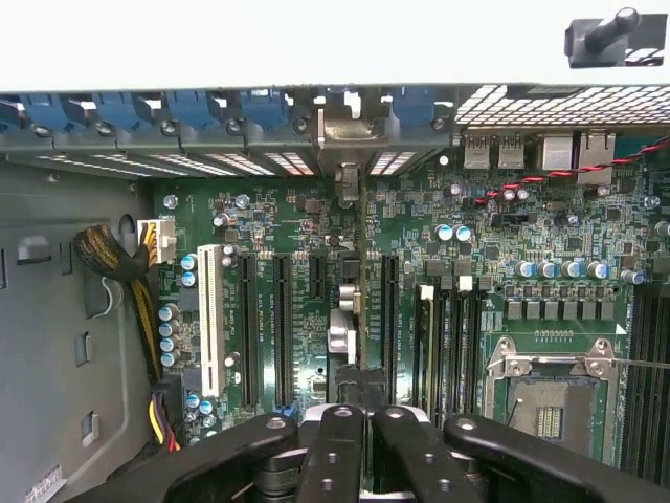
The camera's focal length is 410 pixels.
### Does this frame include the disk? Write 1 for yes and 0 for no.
0

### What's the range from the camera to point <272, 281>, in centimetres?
24.0 cm

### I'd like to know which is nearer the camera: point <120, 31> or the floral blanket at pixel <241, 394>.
not in the image

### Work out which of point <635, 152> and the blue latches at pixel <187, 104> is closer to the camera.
the blue latches at pixel <187, 104>

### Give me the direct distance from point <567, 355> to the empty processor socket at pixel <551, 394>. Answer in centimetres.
2.5 cm

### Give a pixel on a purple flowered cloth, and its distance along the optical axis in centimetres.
not in view

